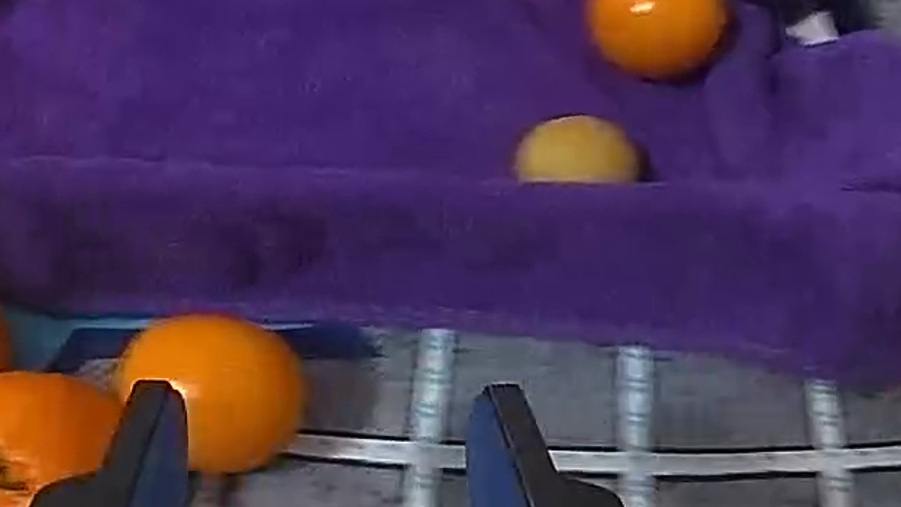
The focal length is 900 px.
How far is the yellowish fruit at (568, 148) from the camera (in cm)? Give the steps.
Actual span ≈ 2.6 cm
Edge pixels: (518, 147), (636, 150)
Apparent span = √((636 - 518)² + (150 - 147)²) = 118 px
Depth = focal length × actual span / apparent span = 900 × 2.6 / 118 = 19.8 cm
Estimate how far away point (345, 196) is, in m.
0.171
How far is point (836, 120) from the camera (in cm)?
18.5
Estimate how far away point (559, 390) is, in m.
0.177
